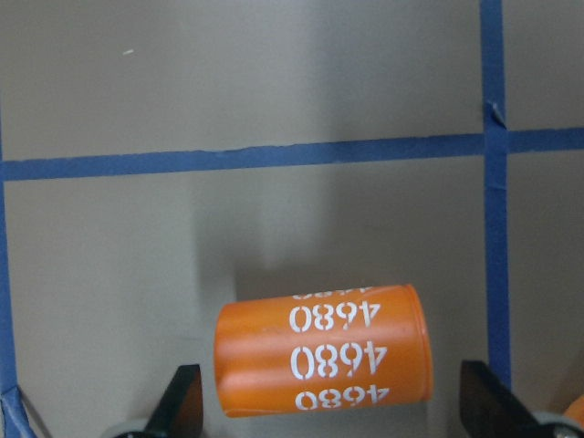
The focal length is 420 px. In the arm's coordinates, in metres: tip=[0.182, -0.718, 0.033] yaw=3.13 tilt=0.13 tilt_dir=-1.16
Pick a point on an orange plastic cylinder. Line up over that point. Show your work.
Orange plastic cylinder: pixel (338, 349)
Where the gripper would land: (327, 372)
Offset right in the picture ≈ 0.004 m
Offset up in the picture ≈ 0.009 m
Picture right, in the arm's axes = (cos(yaw), sin(yaw)) = (cos(3.13), sin(3.13)) = (-1.000, 0.012)
Picture up, in the arm's axes = (-sin(yaw), cos(yaw)) = (-0.012, -1.000)
Move = offset right × picture right + offset up × picture up = 0.004 × (-1.000, 0.012) + 0.009 × (-0.012, -1.000) = (-0.004, -0.009) m
New position = tip + move = (0.182, -0.718) + (-0.004, -0.009) = (0.178, -0.727) m
Distance to move = √((-0.004)² + (-0.009)²) = 0.010 m
Lined up before moving (within 0.02 m)? 0.010 < 0.02, so yes
